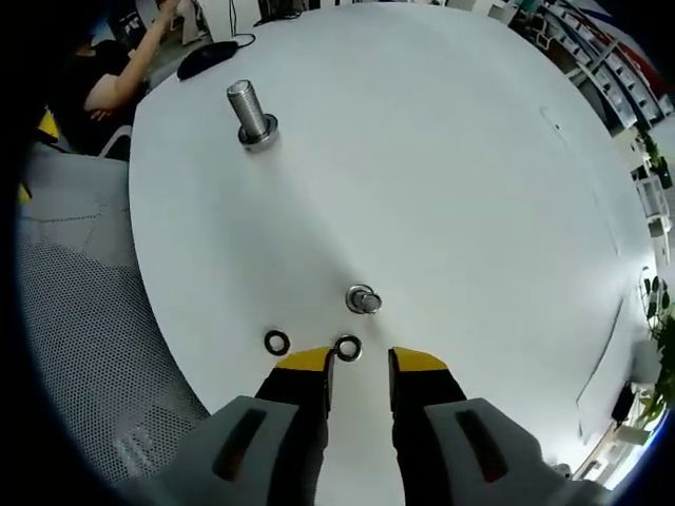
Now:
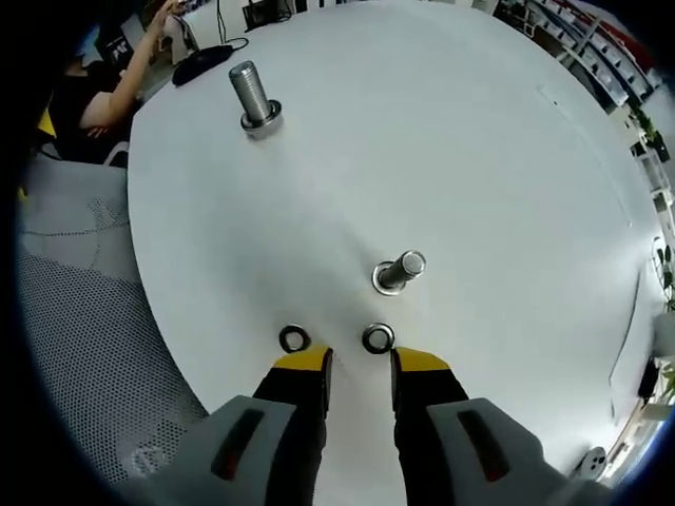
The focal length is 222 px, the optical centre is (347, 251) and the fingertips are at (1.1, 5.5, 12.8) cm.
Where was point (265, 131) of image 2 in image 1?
[261, 146]
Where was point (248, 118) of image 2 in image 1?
[245, 132]
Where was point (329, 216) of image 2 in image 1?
[321, 229]
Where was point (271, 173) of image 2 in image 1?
[265, 187]
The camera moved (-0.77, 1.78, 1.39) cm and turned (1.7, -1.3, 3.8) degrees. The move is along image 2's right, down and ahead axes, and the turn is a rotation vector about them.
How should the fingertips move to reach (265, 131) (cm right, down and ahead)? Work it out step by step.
In image 1: (261, 146)
Lens distortion: too large to triangulate
Depth ≈ 14.8 cm
Right of the camera ≈ -6.5 cm
Down from the camera ≈ -9.5 cm
Offset = (right, down, depth) - fingertips = (-6.5, -9.5, 14.8) - (1.1, 5.5, 12.8) = (-7.6, -15.0, 2.0) cm
Between the fingers? no
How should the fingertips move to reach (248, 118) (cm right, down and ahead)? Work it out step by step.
In image 1: (245, 132)
Lens distortion: too large to triangulate
Depth ≈ 13.7 cm
Right of the camera ≈ -7.7 cm
Down from the camera ≈ -10.3 cm
Offset = (right, down, depth) - fingertips = (-7.7, -10.3, 13.7) - (1.1, 5.5, 12.8) = (-8.8, -15.8, 0.9) cm
Between the fingers? no
